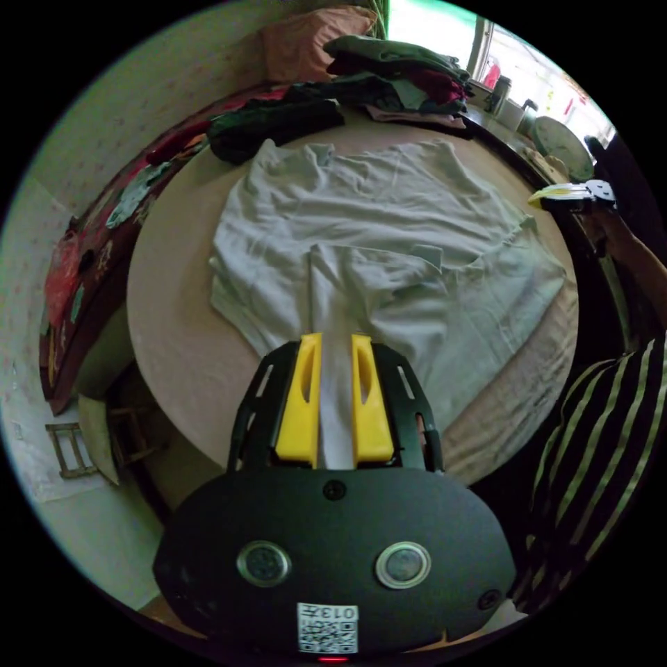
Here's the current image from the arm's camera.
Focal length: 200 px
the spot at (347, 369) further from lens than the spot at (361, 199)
no
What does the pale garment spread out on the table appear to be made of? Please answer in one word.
Fabric
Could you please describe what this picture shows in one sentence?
A black gripper with yellow fingers is in front of a pale garment spread on a round table, with piles of clothes behind it, a window at the back and a person in striped clothing at the right holding a similar tool.
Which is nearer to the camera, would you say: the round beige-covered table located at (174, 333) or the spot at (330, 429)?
spot at (330, 429)
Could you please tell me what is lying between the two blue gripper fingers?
The gripper fingers are yellow, not blue.
